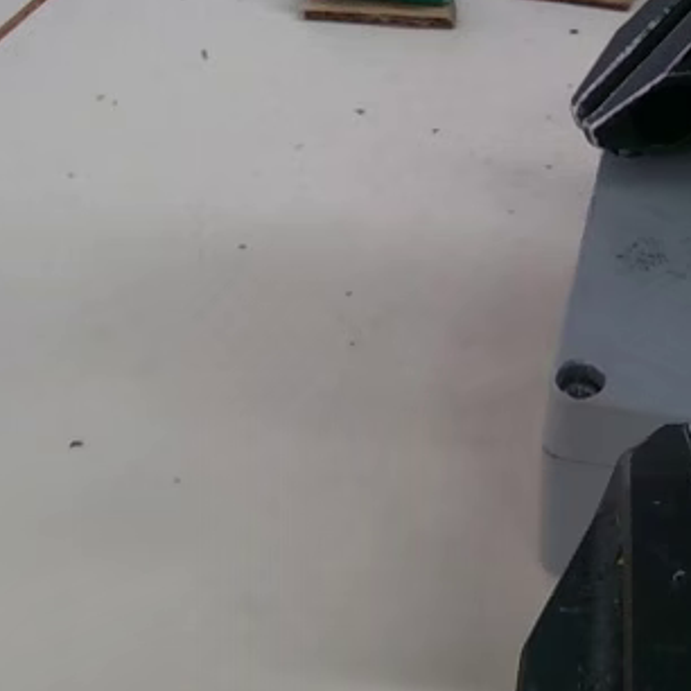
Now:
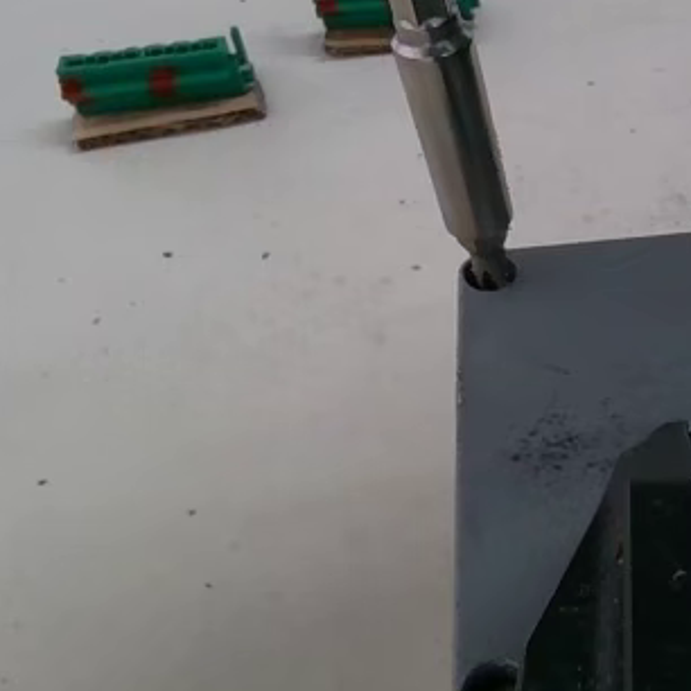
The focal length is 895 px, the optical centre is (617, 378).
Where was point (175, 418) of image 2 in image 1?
[345, 228]
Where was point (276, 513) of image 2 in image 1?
[409, 309]
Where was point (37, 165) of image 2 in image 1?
[269, 23]
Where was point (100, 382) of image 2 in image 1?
[294, 189]
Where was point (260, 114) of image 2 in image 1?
[450, 24]
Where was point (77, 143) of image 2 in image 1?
[304, 13]
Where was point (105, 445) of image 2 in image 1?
[290, 233]
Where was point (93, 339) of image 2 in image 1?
[293, 158]
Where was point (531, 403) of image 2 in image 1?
[638, 226]
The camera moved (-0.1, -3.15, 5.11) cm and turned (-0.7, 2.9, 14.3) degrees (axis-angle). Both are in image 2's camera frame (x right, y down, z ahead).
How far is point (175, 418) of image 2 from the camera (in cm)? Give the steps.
Same point in image 1: (345, 228)
Lens distortion: small
With the camera's turn undone = (345, 228) rotated by (0.7, -2.9, -14.3) degrees = (264, 293)
Parallax in y = 293 − 418 = -125 px
Pixels from centre = 293 − 378 = -85 px
Depth = (focal length × move down − pixels from centre × move ahead) / parallax = (895 × (-3.15) − (-85) × 5.11) / (-125) = (-2819.25 − (-434.35)) / (-125) = -2384.9 / (-125) = 19.1 cm
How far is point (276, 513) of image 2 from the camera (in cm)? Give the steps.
Same point in image 1: (409, 309)
Lens distortion: small
With the camera's turn undone = (409, 309) rotated by (0.7, -2.9, -14.3) degrees = (349, 357)
Parallax in y = 357 − 513 = -156 px
Pixels from centre = 357 − 378 = -21 px
Depth = (focal length × move down − pixels from centre × move ahead) / parallax = (895 × (-3.15) − (-21) × 5.11) / (-156) = (-2819.25 − (-107.31)) / (-156) = -2711.94 / (-156) = 17.4 cm
